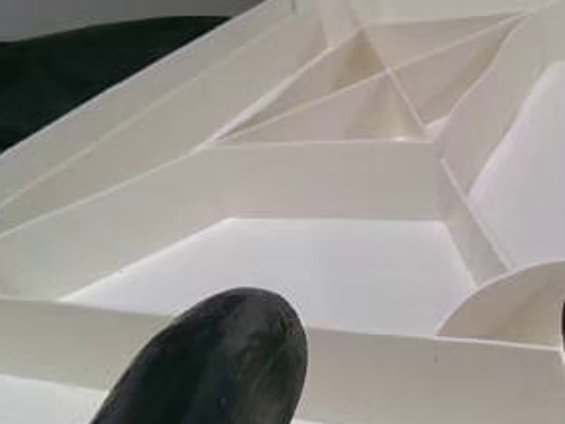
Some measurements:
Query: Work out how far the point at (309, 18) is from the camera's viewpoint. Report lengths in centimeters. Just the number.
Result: 52.7
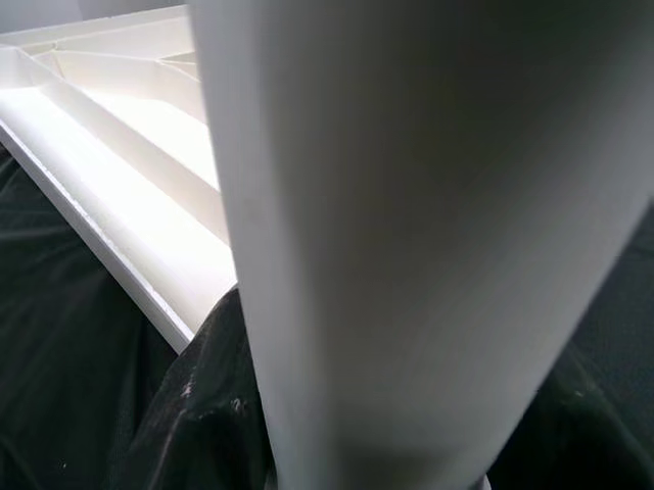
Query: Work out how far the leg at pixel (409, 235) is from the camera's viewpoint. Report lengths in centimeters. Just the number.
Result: 5.1
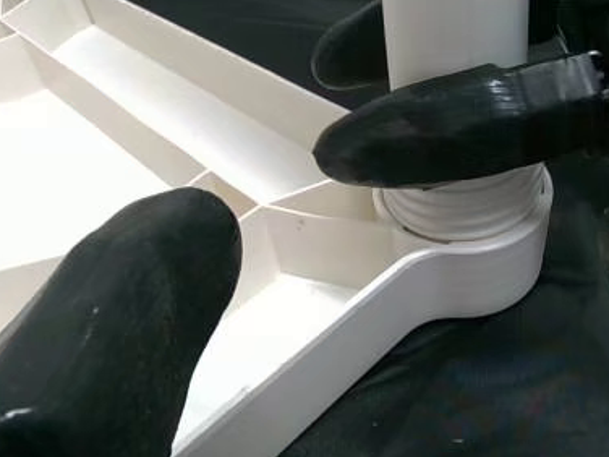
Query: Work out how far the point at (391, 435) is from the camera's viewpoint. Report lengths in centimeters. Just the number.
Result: 19.8
